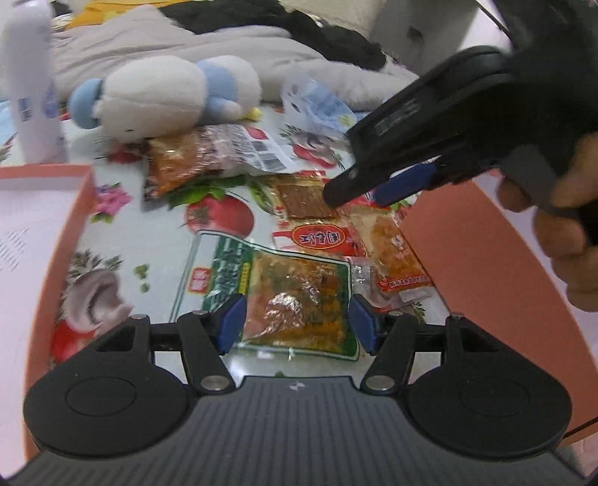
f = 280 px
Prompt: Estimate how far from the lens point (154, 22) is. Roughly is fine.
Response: 53 centimeters

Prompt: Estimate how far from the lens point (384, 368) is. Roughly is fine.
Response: 7 centimeters

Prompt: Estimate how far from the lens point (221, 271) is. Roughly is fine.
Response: 23 centimeters

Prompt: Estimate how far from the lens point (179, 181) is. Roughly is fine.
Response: 26 centimeters

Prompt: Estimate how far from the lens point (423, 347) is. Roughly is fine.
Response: 9 centimeters

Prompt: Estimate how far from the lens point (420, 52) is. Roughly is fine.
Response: 166 centimeters

